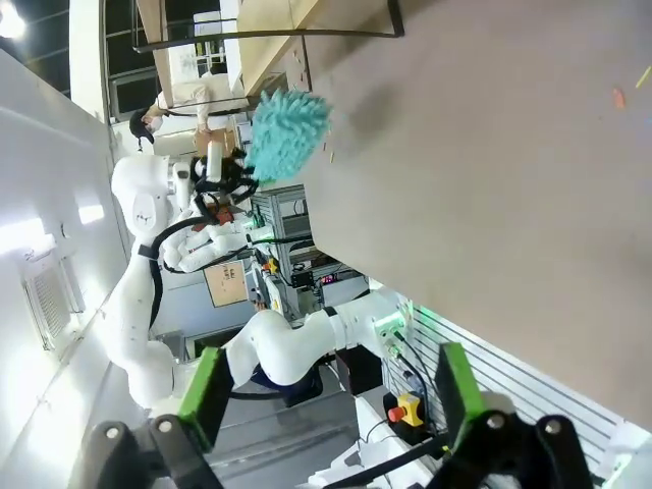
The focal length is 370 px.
70 centimetres — is the spot at (481, 202) closer than that to the camera?
Yes
The spot at (30, 148) and the spot at (608, 179): distance in centimeters? Just the number.
389.5
How much more depth does the spot at (13, 243) have than the spot at (608, 179) in centimeters? Just the number.
184.6
What's the distance to the spot at (594, 108) from the camera position in centimeters? Just the number.
23.4
The spot at (436, 300) to the spot at (594, 108), how far in centimeters? Just the number.
37.4
What's the depth to the spot at (436, 300) in centimeters? Just the number.
54.7
Report the depth value at the spot at (389, 395). Use centimeters. Just the number.
124.5
